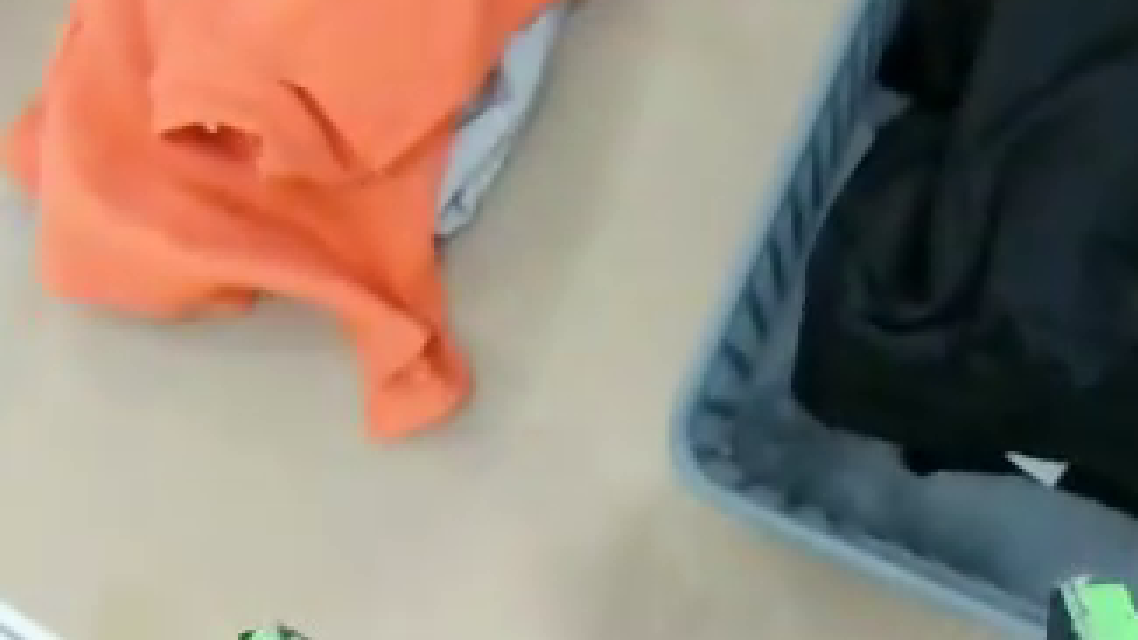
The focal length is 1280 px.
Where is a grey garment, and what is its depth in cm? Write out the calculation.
Location: (498, 110)
Endpoints: (438, 231), (550, 9)
Size in the image = sqrt((550 - 438)^2 + (231 - 9)^2) = 249 px
Physical size: about 10.0 cm
Depth = focal length * physical size / size in the image = 1280 * 10.0 / 249 = 51.4 cm
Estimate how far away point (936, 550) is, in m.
0.490
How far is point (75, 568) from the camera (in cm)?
50.9
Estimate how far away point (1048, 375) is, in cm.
38.6
